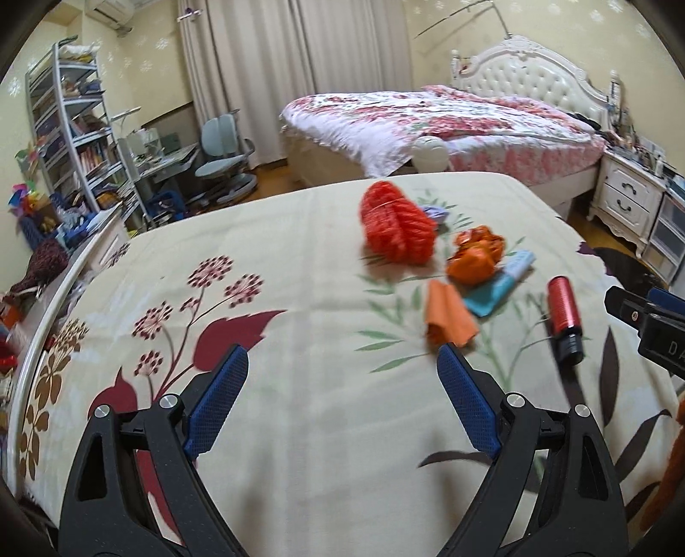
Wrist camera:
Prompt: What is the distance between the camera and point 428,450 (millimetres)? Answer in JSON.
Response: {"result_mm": 115}

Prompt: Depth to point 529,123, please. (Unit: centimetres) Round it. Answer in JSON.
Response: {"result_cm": 82}

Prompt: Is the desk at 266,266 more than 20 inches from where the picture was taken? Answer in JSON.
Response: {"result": false}

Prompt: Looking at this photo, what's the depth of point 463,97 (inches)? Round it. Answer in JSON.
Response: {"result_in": 68}

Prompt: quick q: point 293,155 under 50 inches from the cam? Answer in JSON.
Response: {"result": false}

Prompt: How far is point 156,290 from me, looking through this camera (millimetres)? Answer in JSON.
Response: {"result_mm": 262}

